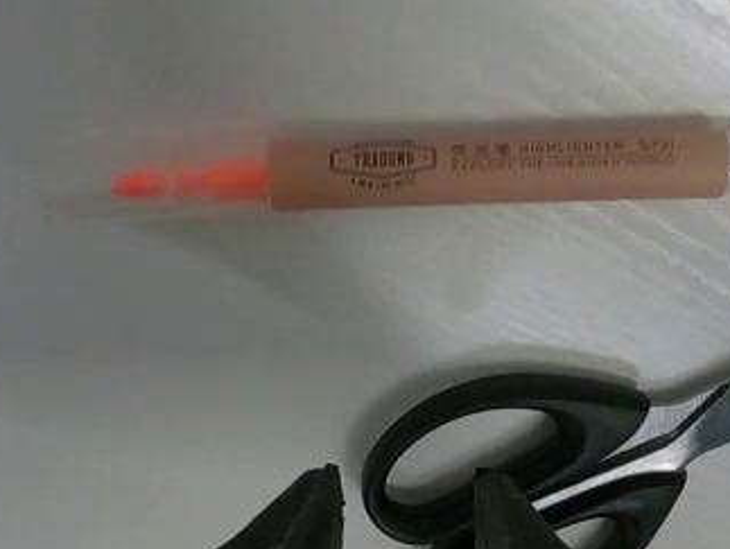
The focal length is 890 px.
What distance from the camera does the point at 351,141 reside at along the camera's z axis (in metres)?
0.152

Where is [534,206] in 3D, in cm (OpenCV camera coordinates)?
(3.0, -1.2, 15.7)

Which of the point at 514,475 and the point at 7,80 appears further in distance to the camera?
the point at 514,475

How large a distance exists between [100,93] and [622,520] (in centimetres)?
13.4

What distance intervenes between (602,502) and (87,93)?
0.414 ft

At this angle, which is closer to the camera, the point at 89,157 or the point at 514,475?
the point at 89,157

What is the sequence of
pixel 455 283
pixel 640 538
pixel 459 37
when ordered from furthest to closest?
pixel 640 538 → pixel 455 283 → pixel 459 37

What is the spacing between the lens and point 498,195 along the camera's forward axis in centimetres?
14.9

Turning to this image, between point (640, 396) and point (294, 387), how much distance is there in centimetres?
6.9

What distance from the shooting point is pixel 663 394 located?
0.571 feet

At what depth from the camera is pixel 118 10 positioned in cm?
14.6

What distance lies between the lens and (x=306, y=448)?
0.185 m

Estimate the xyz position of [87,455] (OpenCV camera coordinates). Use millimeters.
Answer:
(-58, 38, 189)

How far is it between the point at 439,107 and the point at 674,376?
72 millimetres

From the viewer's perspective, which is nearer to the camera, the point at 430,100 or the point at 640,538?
the point at 430,100

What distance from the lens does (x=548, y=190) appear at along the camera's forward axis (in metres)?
0.147

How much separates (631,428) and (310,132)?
0.085 m

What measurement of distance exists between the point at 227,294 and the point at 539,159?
63mm

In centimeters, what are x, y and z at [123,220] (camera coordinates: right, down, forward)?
(-4.2, -0.9, 16.3)

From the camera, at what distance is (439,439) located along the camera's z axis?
0.182m

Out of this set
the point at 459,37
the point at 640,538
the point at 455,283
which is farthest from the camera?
the point at 640,538

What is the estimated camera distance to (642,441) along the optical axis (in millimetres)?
179

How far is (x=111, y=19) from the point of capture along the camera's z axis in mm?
147
